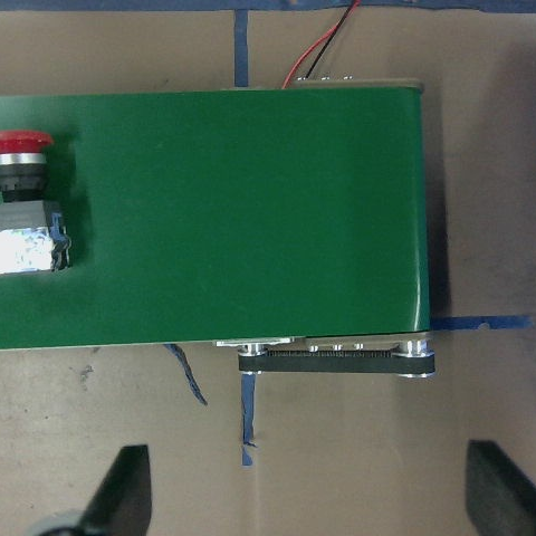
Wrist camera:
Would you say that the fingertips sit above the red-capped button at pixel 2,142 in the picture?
No.

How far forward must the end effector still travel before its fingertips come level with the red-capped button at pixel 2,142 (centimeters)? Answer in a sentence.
The red-capped button at pixel 2,142 is 14.0 cm ahead.

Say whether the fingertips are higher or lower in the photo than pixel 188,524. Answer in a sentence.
In the photo, the fingertips appear higher than pixel 188,524.

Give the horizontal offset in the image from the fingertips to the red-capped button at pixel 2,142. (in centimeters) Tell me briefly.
15.9 cm left, roughly.

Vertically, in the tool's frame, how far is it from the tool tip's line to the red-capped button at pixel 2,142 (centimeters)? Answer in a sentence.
Nudge it 11.3 cm up.

